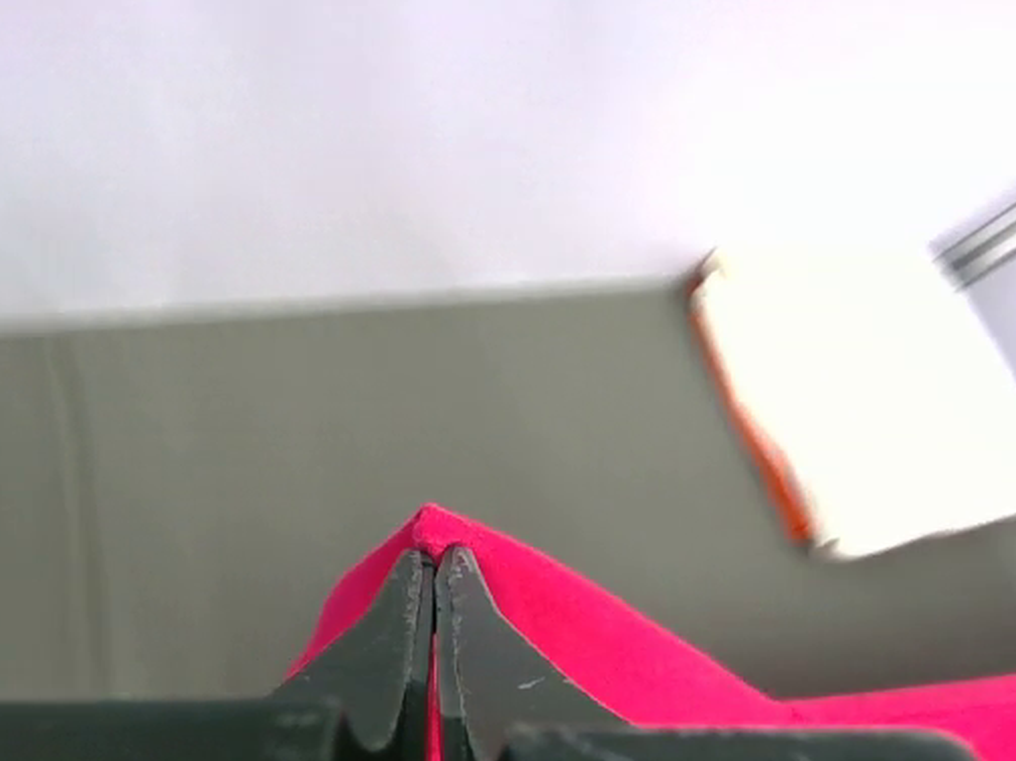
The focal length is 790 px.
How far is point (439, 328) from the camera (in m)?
0.479
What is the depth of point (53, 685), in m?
0.330
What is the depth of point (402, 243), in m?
0.427
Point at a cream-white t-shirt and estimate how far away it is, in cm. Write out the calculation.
Position in the image: (875, 396)
Endpoints: (799, 244), (942, 534)
Span in the image = √((942 − 799)² + (534 − 244)²) = 323 px
Actual span ≈ 22.8 cm
Depth = focal length × actual span / span in the image = 790 × 22.8 / 323 = 55.8 cm
